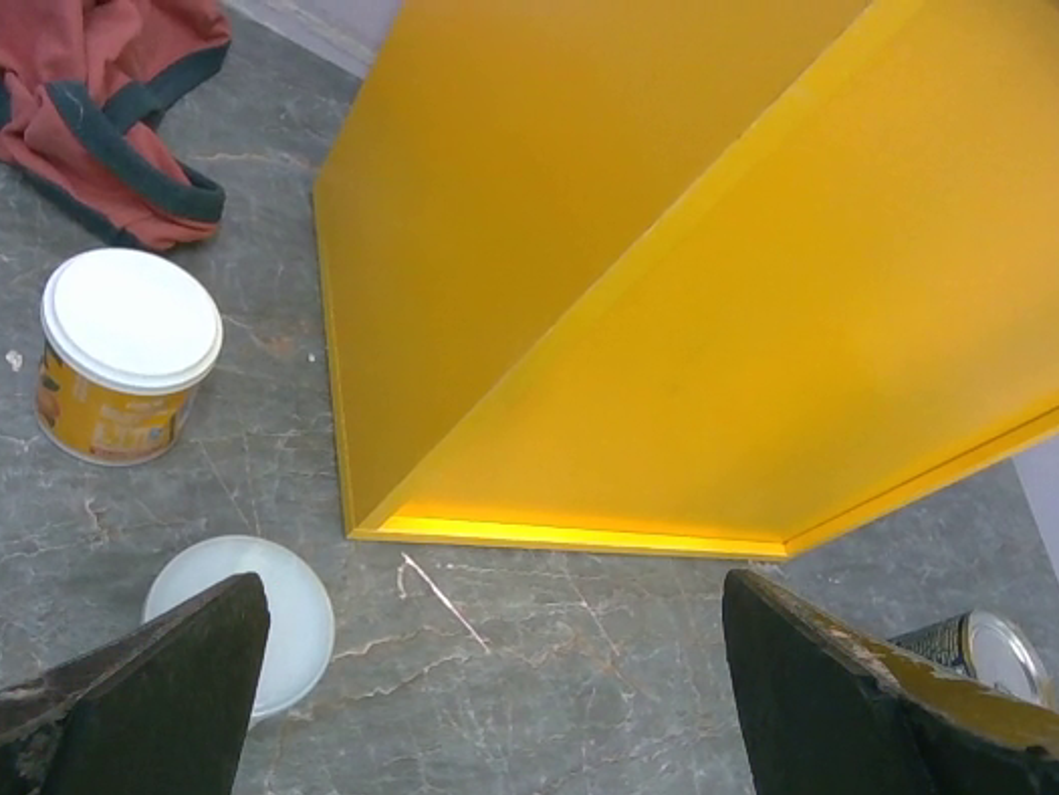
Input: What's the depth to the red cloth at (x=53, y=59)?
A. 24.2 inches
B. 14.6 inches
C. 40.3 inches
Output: B
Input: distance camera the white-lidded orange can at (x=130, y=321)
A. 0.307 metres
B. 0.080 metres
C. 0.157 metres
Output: A
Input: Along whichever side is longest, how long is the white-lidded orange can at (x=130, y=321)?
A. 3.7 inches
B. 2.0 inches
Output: A
